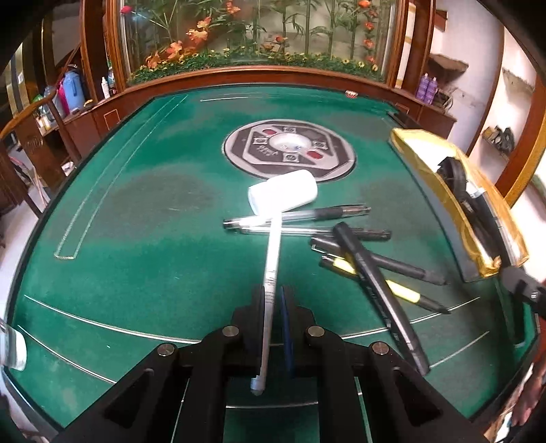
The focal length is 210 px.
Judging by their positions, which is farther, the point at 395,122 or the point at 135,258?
the point at 395,122

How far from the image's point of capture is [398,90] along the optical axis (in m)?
0.990

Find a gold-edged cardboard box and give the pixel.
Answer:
(457, 204)

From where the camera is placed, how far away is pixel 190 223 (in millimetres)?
191

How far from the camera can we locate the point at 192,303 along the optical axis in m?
0.144

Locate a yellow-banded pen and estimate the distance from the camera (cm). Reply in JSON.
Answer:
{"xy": [403, 291], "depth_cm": 14.4}

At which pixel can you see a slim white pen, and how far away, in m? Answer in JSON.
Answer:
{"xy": [272, 258], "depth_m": 0.160}

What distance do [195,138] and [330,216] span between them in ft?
0.813

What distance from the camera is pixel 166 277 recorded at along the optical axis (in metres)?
0.155

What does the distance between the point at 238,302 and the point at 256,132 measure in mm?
268

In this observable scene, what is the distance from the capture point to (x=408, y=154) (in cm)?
25.7

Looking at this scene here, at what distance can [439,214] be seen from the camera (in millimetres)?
203

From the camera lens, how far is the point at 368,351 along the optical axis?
0.216ft

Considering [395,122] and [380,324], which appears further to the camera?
[395,122]

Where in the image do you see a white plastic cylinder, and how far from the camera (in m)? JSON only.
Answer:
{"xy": [283, 196], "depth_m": 0.177}

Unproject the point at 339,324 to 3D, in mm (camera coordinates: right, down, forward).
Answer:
(51, 65, 137)

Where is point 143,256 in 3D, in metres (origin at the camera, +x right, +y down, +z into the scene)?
(-0.115, 0.020, 0.166)

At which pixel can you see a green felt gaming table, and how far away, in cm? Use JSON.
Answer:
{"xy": [136, 238], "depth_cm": 17.7}

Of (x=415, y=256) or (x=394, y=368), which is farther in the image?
(x=415, y=256)

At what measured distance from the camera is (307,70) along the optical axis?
941 mm

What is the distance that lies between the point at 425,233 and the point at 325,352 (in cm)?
20.8

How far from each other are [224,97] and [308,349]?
559 mm
